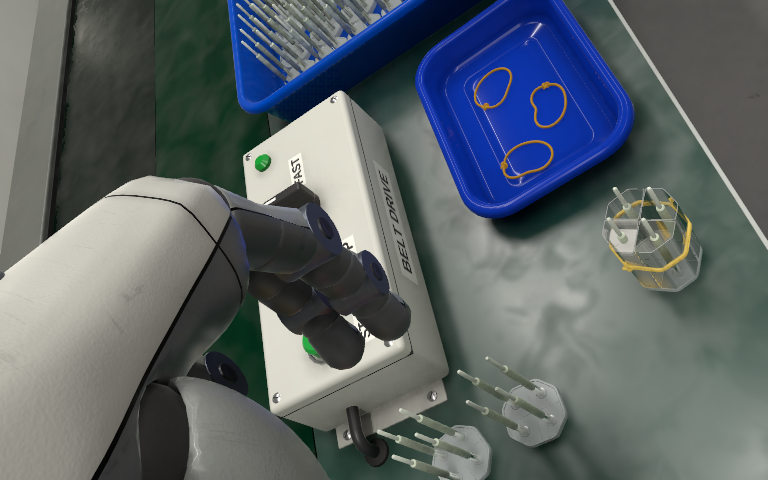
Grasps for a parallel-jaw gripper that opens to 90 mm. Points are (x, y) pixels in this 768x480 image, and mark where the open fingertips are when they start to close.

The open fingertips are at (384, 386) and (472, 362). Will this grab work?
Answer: No

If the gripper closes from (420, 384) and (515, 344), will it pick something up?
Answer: No

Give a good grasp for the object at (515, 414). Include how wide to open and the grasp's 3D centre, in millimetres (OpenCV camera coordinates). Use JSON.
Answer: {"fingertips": [[481, 438], [526, 354]], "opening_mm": 49, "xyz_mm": [62, 81, 367]}

